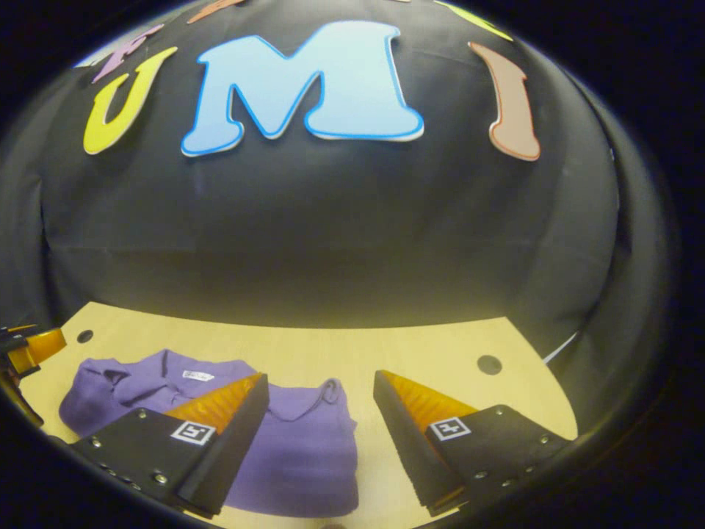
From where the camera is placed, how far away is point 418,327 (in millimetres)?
428

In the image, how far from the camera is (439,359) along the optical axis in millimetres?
346

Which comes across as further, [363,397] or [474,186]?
[474,186]

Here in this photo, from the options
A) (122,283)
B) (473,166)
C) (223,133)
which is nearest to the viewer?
(223,133)

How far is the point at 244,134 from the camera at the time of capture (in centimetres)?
25.3

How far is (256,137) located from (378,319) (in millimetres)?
385

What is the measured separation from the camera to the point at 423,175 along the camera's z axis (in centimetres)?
29.6

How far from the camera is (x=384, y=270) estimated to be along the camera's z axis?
1.190ft

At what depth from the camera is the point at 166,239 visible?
313mm

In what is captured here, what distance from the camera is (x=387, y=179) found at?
0.969 feet

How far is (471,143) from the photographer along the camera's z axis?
0.908 ft

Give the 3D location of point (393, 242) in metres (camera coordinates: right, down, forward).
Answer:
(0.061, -0.036, 0.342)

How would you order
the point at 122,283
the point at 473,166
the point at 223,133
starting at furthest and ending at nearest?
the point at 122,283, the point at 473,166, the point at 223,133

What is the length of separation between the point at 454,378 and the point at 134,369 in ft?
1.719

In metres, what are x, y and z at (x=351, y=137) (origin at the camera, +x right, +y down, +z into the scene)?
(0.004, -0.185, 0.263)

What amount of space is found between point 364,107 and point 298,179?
0.477ft

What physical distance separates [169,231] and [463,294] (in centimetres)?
54.2

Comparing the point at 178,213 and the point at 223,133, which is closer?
the point at 223,133

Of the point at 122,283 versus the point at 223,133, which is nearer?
the point at 223,133

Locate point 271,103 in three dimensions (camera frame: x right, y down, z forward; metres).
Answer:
(-0.098, -0.249, 0.233)

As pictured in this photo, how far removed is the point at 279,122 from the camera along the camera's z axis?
247 mm

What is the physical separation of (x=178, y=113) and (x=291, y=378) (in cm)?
51.7

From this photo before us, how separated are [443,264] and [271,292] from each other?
0.946 feet
